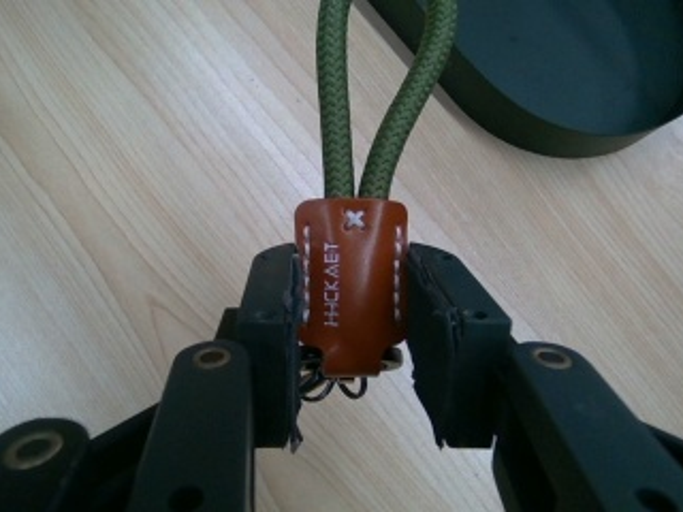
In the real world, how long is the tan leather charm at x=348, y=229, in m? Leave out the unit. 0.032
